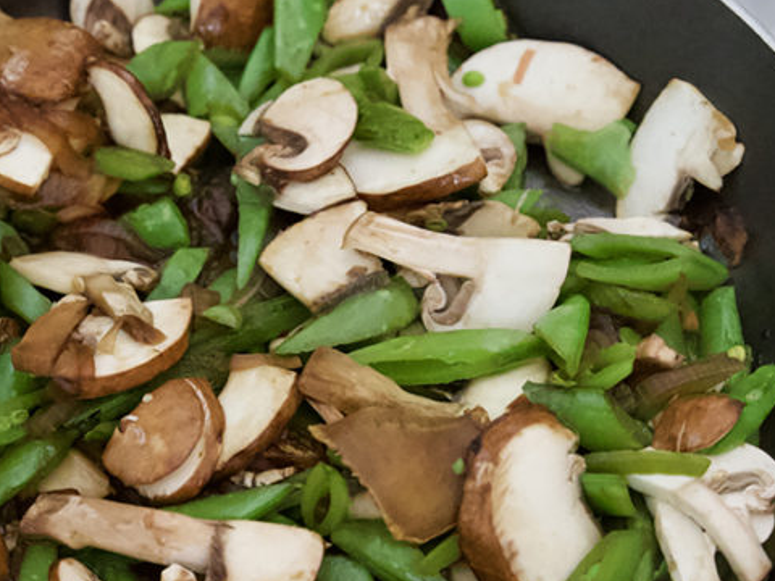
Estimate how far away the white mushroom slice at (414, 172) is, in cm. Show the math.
Edges: (349, 177), (484, 158)
Physical size ≈ 3.4 cm
Size in pixels = √((484 - 349)² + (177 - 158)²) = 136 px
Focal length ≈ 2810 px
Distance = focal length · physical size / size in pixels = 2810 · 3.4 / 136 = 70.2 cm
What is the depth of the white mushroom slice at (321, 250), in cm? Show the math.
Edges: (261, 268), (367, 209)
Physical size ≈ 2.9 cm
Size in pixels = √((367 - 261)² + (268 - 209)²) = 121 px
Distance = focal length · physical size / size in pixels = 2810 · 2.9 / 121 = 67.3 cm
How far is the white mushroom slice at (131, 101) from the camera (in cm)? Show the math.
Edges: (110, 60), (144, 152)
Physical size ≈ 2.5 cm
Size in pixels = √((144 - 110)² + (152 - 60)²) = 98 px
Distance = focal length · physical size / size in pixels = 2810 · 2.5 / 98 = 71.7 cm
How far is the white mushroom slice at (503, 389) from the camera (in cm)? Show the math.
Edges: (472, 410), (542, 357)
Physical size ≈ 2.1 cm
Size in pixels = √((542 - 472)² + (410 - 357)²) = 88 px
Distance = focal length · physical size / size in pixels = 2810 · 2.1 / 88 = 67.1 cm
